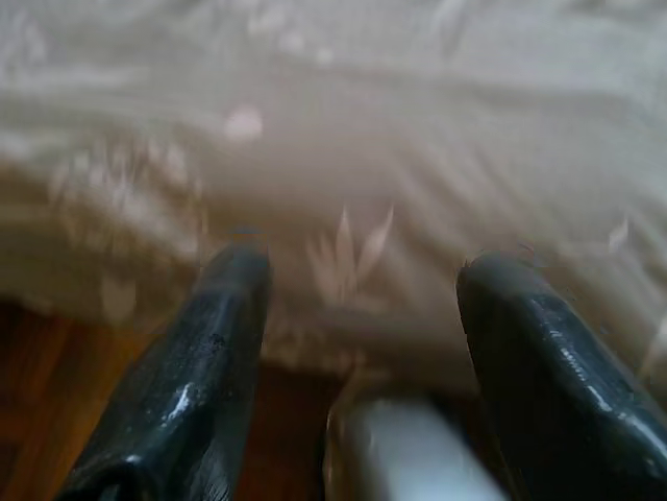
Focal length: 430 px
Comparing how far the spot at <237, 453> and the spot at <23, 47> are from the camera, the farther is the spot at <23, 47>.
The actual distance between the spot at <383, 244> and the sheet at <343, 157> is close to 0.052 m.
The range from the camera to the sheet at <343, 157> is 0.231 m.
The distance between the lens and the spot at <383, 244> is 0.228 m.
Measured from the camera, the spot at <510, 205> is 0.227 m away.
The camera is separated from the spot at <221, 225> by 0.231 m.
